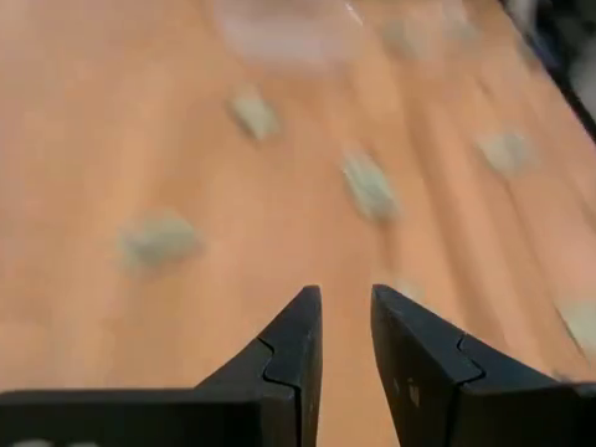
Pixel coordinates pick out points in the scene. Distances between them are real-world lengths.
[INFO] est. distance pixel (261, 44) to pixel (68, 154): 9.1 in
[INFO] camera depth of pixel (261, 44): 17.4 in
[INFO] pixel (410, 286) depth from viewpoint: 10.9 in
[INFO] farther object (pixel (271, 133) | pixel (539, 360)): pixel (271, 133)
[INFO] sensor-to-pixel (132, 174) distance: 12.8 in
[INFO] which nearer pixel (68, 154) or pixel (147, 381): pixel (147, 381)
